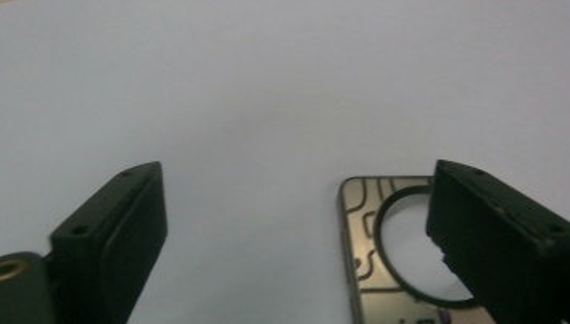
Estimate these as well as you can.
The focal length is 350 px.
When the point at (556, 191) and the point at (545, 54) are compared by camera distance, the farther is the point at (545, 54).
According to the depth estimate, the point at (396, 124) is 21.4 cm from the camera.
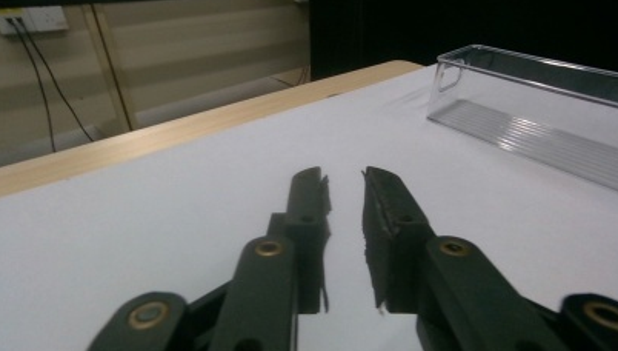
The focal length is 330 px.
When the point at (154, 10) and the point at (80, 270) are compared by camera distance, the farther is the point at (154, 10).
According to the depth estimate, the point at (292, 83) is 175.9 cm from the camera.
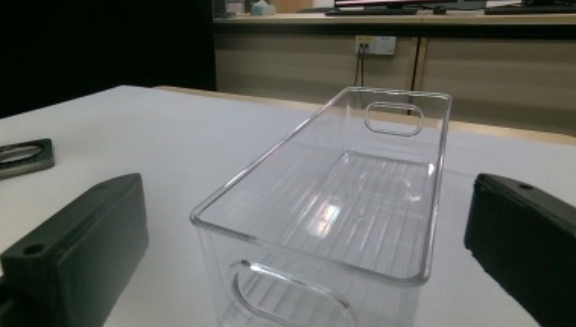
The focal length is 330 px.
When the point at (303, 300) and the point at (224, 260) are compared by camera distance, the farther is the point at (303, 300).
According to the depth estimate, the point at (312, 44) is 157.8 cm from the camera.
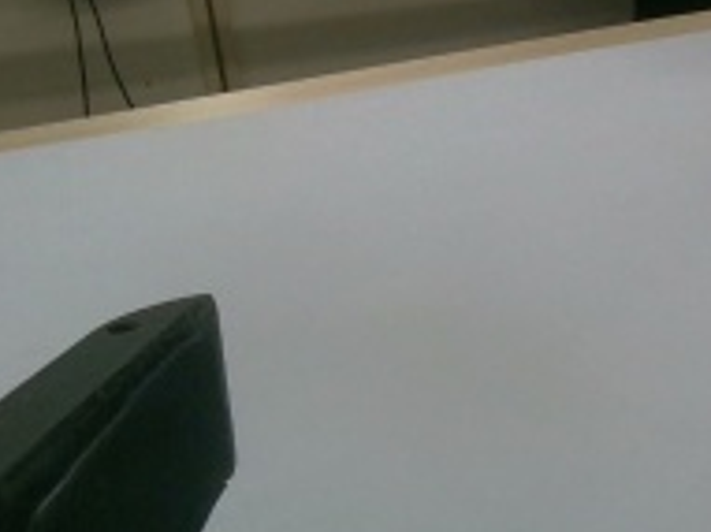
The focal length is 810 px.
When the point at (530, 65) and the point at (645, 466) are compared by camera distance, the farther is the point at (530, 65).
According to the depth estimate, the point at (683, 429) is 20.8 cm from the camera.
